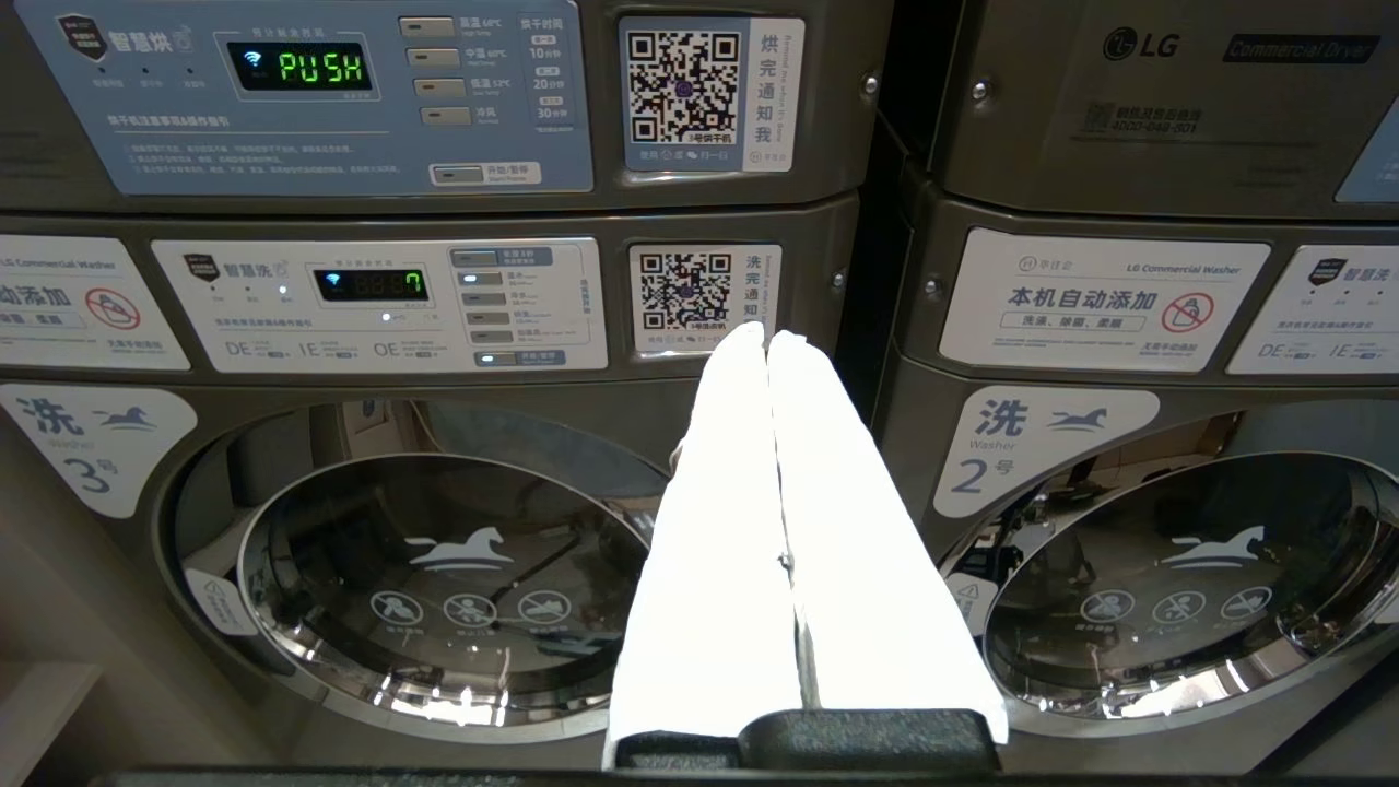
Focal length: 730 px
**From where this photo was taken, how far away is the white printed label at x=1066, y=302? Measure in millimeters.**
493 millimeters

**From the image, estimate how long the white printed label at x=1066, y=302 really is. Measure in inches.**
7.5 inches

